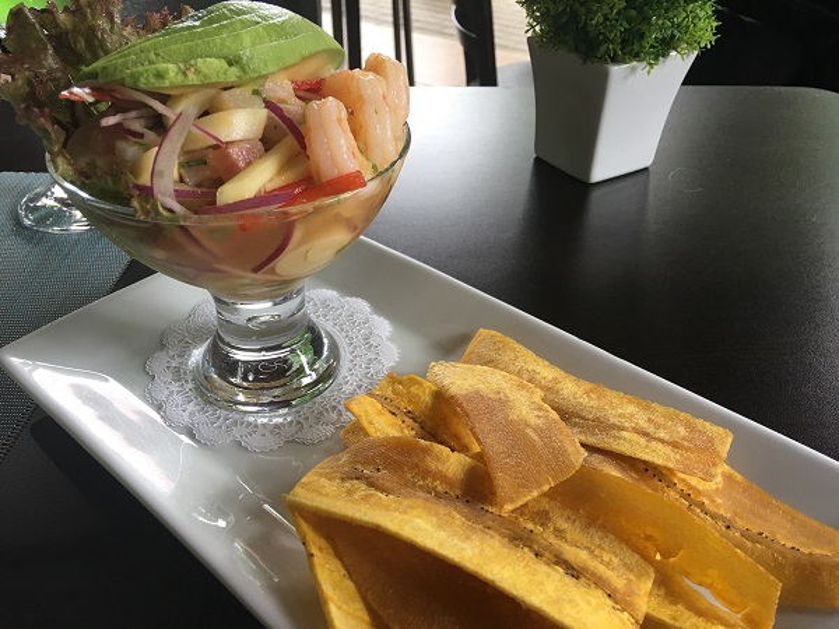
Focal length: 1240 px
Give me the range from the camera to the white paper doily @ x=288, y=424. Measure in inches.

The camera is 20.7 in from the white paper doily @ x=288, y=424.

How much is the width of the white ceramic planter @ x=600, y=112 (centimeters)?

It measures about 8.0 cm.

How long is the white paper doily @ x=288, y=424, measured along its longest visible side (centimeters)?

Around 11.2 cm long.

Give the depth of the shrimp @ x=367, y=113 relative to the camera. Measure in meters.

The camera is 0.474 m from the shrimp @ x=367, y=113.

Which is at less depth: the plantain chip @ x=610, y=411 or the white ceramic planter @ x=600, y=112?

The plantain chip, by the look of it.

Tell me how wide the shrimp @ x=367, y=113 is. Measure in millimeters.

Around 16 mm across.

